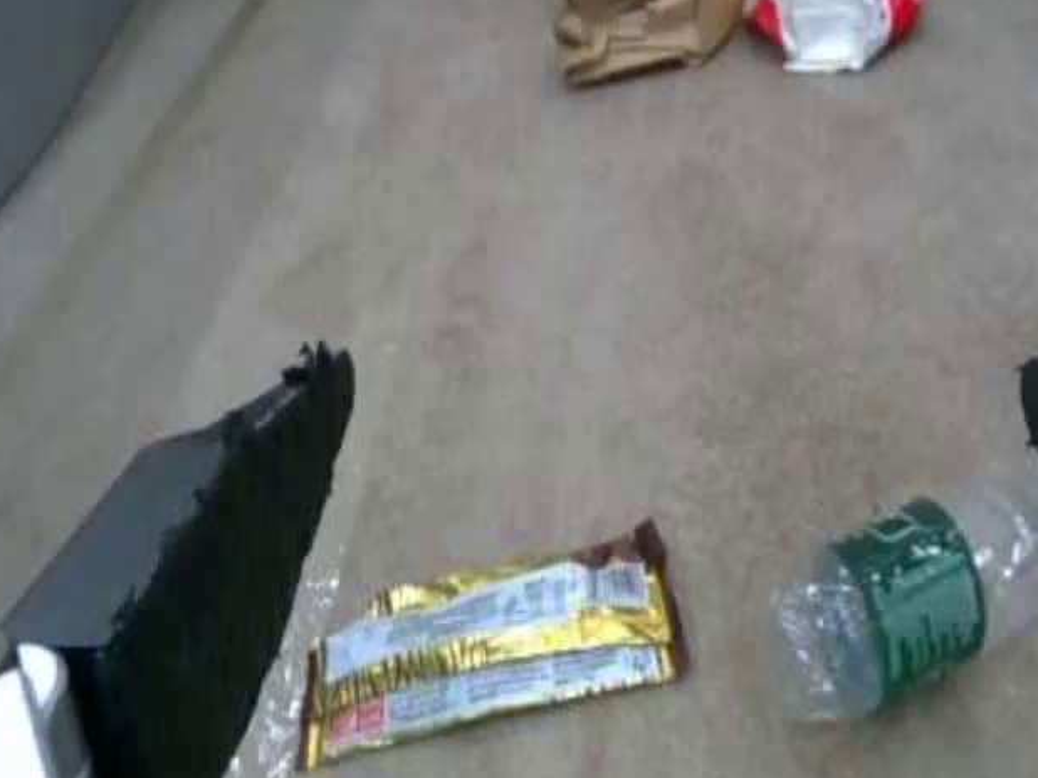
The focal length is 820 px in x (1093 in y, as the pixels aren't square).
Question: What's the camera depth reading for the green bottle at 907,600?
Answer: It's roughly 346mm from the lens.

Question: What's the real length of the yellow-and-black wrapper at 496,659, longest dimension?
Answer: It measures roughly 200mm.

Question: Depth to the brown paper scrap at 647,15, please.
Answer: Estimated at 739mm.

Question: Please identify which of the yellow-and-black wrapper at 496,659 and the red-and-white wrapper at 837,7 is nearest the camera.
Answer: Pretty sure it's the yellow-and-black wrapper.

